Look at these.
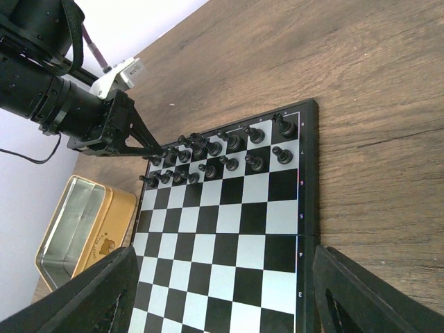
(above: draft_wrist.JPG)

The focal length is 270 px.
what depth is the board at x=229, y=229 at 29.0 centimeters.
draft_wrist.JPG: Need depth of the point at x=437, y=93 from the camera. 22.2 centimeters.
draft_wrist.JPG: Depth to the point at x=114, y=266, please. 7.8 centimeters.
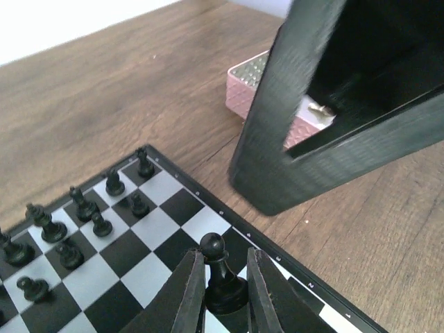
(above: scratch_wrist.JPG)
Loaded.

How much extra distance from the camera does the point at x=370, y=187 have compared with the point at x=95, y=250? 7.2 centimeters.
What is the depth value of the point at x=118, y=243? 23.0 centimeters.
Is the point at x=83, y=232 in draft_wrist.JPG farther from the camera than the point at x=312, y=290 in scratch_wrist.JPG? Yes.
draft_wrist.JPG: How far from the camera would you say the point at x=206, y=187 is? 33.6 centimeters.
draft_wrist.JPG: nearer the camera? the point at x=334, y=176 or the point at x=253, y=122 The point at x=334, y=176.
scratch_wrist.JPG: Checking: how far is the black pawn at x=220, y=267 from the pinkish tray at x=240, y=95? 29.3 centimeters.
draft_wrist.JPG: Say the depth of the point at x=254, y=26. 41.9 centimeters.
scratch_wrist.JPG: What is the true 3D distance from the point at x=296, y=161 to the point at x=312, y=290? 18.2 centimeters.
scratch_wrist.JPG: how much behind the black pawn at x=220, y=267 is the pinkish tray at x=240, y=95 26.4 centimeters.
